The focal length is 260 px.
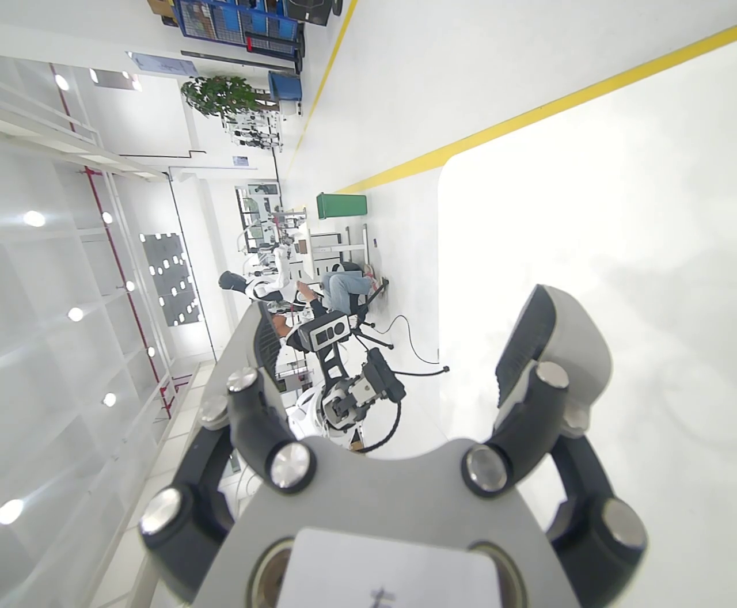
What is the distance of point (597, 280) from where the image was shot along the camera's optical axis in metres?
0.263

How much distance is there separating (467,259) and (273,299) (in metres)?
2.619

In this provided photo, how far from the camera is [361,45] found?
2.231 m

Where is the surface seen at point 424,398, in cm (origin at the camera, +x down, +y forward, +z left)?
(94.1, 211.8, -27.6)

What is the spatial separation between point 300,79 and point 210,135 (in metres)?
2.920

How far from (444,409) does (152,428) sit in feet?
25.694

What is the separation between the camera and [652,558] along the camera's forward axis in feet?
0.827

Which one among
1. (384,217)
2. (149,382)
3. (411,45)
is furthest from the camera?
(149,382)

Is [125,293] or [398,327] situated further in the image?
[125,293]

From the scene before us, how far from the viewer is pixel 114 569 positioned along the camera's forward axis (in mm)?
3992

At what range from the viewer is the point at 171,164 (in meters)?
5.713

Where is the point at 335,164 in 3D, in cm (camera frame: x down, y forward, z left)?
(-157.2, 334.9, 71.7)

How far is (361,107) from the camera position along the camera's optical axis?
2400 millimetres

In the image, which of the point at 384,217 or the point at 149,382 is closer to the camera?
the point at 384,217

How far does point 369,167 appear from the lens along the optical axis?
7.939 ft

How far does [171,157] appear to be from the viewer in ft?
18.658

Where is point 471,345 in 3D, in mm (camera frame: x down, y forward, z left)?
(109, 457, -145)

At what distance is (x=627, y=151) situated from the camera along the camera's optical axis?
22.6 centimetres

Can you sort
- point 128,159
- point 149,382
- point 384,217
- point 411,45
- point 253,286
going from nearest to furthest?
point 411,45 < point 384,217 < point 253,286 < point 128,159 < point 149,382

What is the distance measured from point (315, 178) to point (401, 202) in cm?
295.2

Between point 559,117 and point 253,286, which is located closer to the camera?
point 559,117

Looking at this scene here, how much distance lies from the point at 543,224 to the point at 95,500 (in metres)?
7.204

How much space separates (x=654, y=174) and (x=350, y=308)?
7.445 feet
